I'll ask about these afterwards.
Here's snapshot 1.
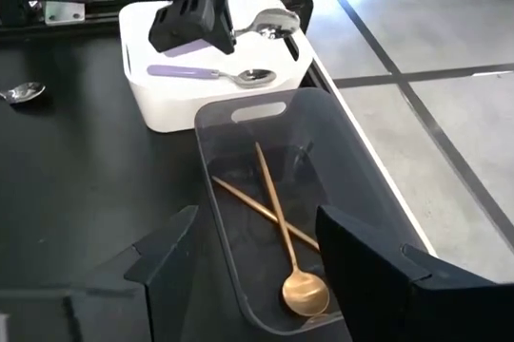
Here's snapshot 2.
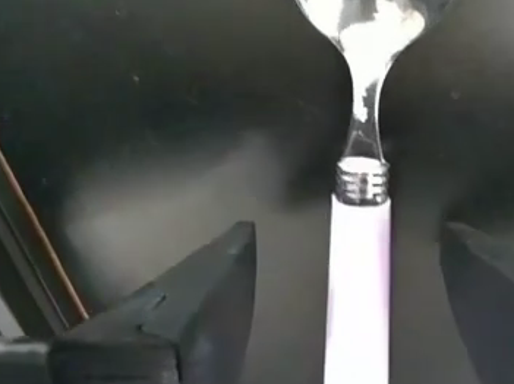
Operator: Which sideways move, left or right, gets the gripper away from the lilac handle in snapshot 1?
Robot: right
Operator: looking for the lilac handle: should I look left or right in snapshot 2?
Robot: right
